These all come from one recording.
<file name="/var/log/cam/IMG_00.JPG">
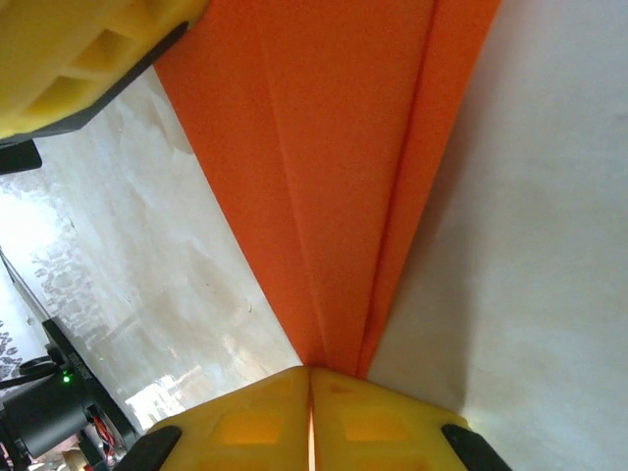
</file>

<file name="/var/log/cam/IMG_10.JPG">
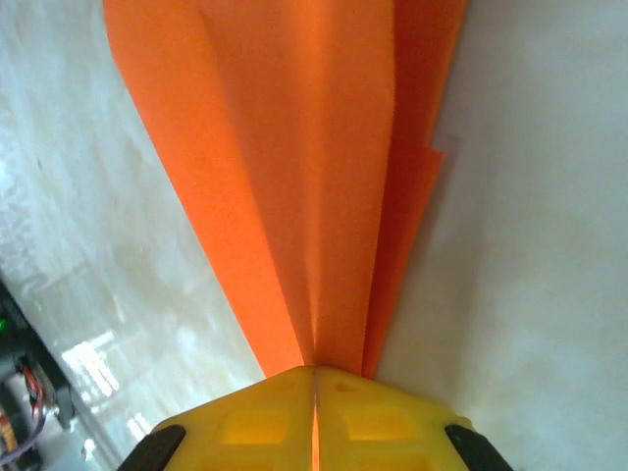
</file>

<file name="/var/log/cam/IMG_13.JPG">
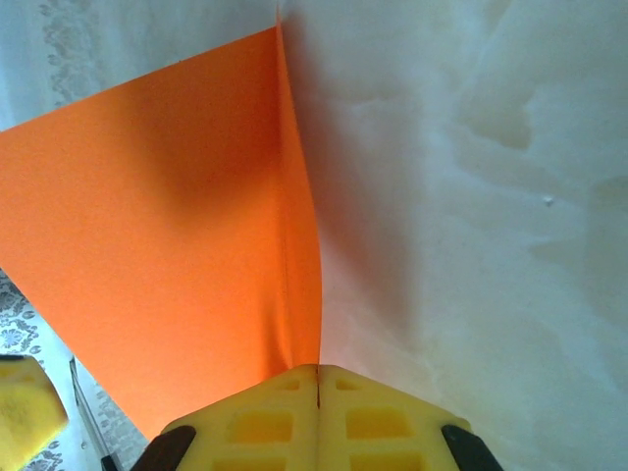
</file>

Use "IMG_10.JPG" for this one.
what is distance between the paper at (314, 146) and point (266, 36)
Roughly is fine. 2 centimeters
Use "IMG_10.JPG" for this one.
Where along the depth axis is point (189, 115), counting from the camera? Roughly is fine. About 9 centimeters.
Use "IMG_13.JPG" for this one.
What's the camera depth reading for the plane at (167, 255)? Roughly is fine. I'd say 11 centimeters.
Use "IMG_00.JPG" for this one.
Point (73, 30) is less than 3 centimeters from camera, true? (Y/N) N.
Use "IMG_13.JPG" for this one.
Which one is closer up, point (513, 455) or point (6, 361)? Point (513, 455), I think.
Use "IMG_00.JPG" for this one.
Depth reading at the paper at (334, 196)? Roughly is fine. 7 centimeters or so.
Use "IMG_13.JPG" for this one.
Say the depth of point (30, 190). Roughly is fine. Its depth is about 9 centimeters.
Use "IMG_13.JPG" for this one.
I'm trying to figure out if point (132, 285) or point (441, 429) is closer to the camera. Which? Point (441, 429), I think.
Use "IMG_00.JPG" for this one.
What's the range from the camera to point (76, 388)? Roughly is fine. Roughly 37 centimeters.
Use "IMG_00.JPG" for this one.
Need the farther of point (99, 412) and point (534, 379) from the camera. That's point (99, 412).
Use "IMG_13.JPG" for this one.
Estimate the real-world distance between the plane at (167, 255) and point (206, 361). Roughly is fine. Estimated: 4 centimeters.
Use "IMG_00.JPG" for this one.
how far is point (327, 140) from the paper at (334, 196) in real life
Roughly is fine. Roughly 1 centimeter.
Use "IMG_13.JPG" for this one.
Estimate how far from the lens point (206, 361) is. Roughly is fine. It's about 12 centimeters away.
